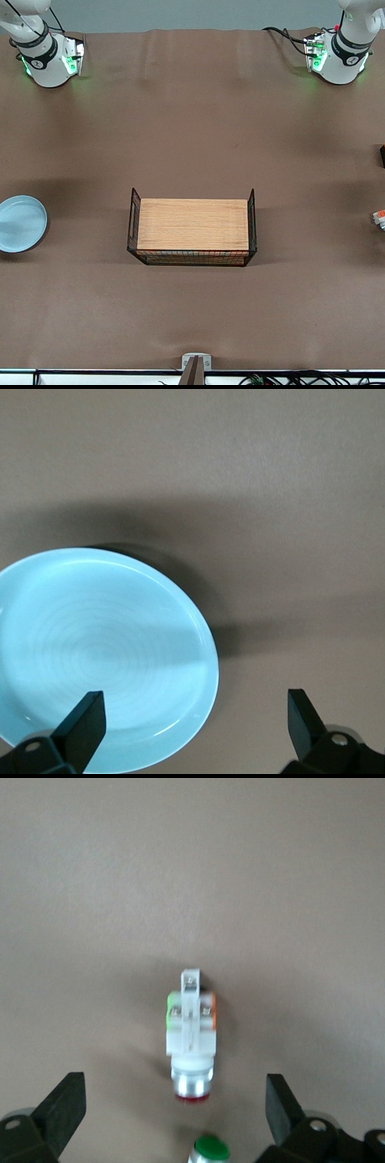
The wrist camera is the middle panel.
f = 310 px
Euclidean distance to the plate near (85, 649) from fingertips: 12.3 centimeters.
